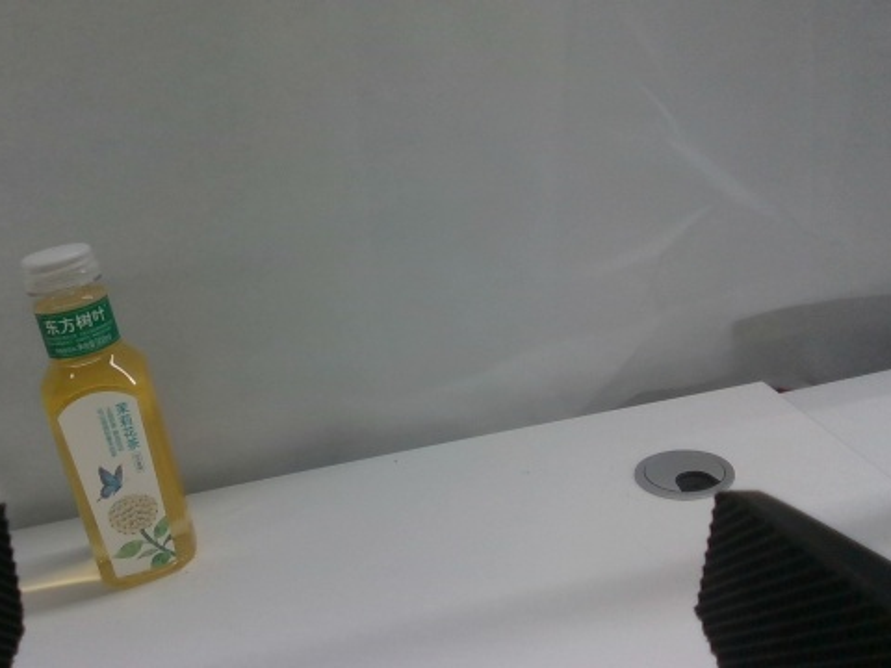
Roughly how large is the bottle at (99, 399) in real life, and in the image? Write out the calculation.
True size: about 21.1 cm
Opposite edges: (52, 249), (155, 576)
Apparent size = sqrt((155 - 52)^2 + (576 - 249)^2) = 343 px
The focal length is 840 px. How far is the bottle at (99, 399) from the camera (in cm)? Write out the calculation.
Depth = focal length * true size / apparent size = 840 * 21.1 / 343 = 51.7 cm
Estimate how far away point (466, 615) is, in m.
0.445
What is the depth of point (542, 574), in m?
0.465
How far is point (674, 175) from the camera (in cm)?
60.5
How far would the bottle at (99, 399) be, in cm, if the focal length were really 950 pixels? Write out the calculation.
Depth = focal length * true size / apparent size = 950 * 21.1 / 343 = 58.4 cm
